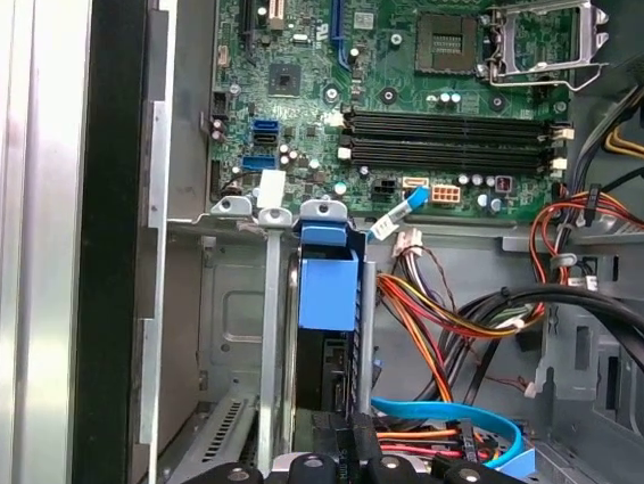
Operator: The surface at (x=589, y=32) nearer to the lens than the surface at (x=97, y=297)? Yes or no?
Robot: No
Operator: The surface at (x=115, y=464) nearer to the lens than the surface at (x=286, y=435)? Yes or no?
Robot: Yes
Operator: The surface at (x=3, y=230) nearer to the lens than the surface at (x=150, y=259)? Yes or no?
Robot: No
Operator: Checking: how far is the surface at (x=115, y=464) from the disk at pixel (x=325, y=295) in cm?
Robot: Approximately 9.3 centimeters
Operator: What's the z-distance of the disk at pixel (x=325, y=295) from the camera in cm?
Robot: Approximately 16.9 centimeters
